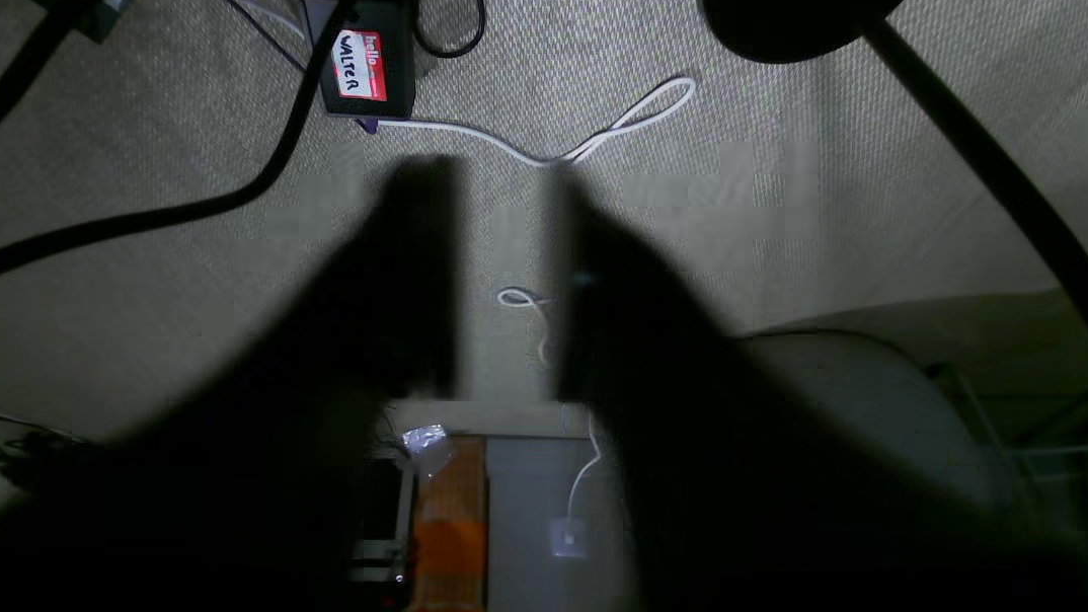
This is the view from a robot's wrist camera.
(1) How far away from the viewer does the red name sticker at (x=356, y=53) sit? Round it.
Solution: ~0.57 m
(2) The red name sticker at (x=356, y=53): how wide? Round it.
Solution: ~0.05 m
